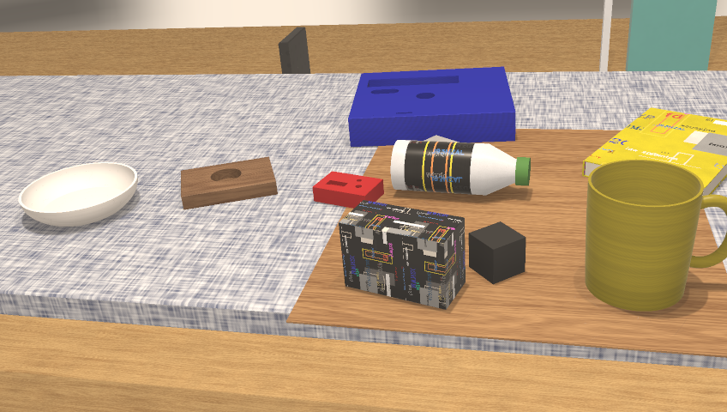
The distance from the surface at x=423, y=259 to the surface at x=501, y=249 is 7.5 centimetres.
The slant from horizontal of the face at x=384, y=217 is 0°.
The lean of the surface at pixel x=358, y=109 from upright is 90°.
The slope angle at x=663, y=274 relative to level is 88°.
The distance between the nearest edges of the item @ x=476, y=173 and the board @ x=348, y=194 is 1.2 centimetres.
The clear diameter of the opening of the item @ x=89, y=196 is 12.3 centimetres.
